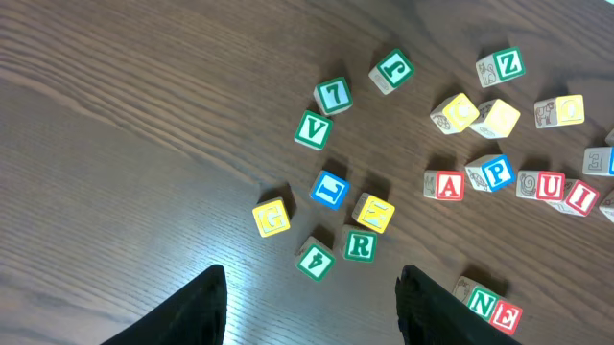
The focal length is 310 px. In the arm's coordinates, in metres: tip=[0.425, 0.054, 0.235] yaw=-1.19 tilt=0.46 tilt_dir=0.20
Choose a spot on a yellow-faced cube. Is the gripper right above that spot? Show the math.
Yellow-faced cube: at (270, 212)
Where the gripper would land: (287, 203)
Gap right in the picture ≈ -0.017 m
Gap up in the picture ≈ -0.006 m
Picture right, in the arm's axes = (cos(yaw), sin(yaw)) = (cos(-1.19), sin(-1.19)) = (0.372, -0.928)
Picture up, in the arm's axes = (-sin(yaw), cos(yaw)) = (0.928, 0.372)
Move = gap right · picture right + gap up · picture up = -0.017 · (0.372, -0.928) + (-0.006) · (0.928, 0.372) = (-0.012, 0.014) m
New position = tip + move = (0.425, 0.054) + (-0.012, 0.014) = (0.413, 0.068) m
Length of the move = √((-0.012)² + 0.014²) = 0.018 m
Lined up (within 0.02 m)? 0.018 < 0.02, so yes
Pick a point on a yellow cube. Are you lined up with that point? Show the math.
Yellow cube: at (493, 125)
Where the gripper would land: (287, 203)
Gap right in the picture ≈ 0.208 m
Gap up in the picture ≈ 0.085 m
Picture right, in the arm's axes = (cos(yaw), sin(yaw)) = (cos(-1.19), sin(-1.19)) = (0.372, -0.928)
Picture up, in the arm's axes = (-sin(yaw), cos(yaw)) = (0.928, 0.372)
Move = gap right · picture right + gap up · picture up = 0.208 · (0.372, -0.928) + 0.085 · (0.928, 0.372) = (0.156, -0.161) m
New position = tip + move = (0.425, 0.054) + (0.156, -0.161) = (0.581, -0.107) m
Length of the move = √(0.156² + (-0.161)²) = 0.224 m
Lined up (within 0.02 m)? 0.224 ≥ 0.02, so no
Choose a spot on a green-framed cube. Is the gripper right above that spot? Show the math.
Green-framed cube: at (331, 92)
Where the gripper would land: (287, 203)
Gap right in the picture ≈ 0.041 m
Gap up in the picture ≈ 0.112 m
Picture right, in the arm's axes = (cos(yaw), sin(yaw)) = (cos(-1.19), sin(-1.19)) = (0.372, -0.928)
Picture up, in the arm's axes = (-sin(yaw), cos(yaw)) = (0.928, 0.372)
Move = gap right · picture right + gap up · picture up = 0.041 · (0.372, -0.928) + 0.112 · (0.928, 0.372) = (0.119, 0.004) m
New position = tip + move = (0.425, 0.054) + (0.119, 0.004) = (0.544, 0.058) m
Length of the move = √(0.119² + 0.004²) = 0.119 m
Lined up (within 0.02 m)? 0.119 ≥ 0.02, so no
